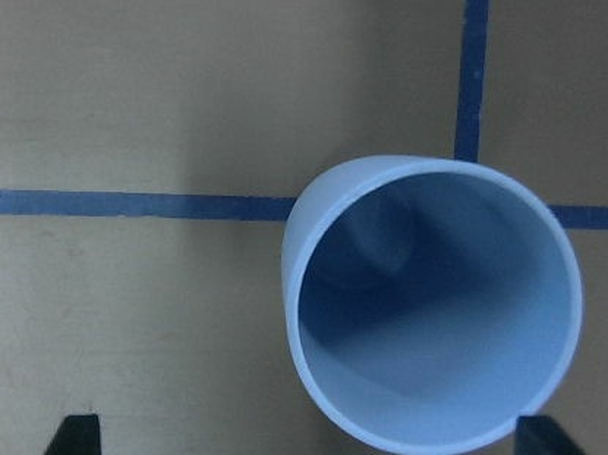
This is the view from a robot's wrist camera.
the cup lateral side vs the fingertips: right
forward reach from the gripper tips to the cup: 4.1 in
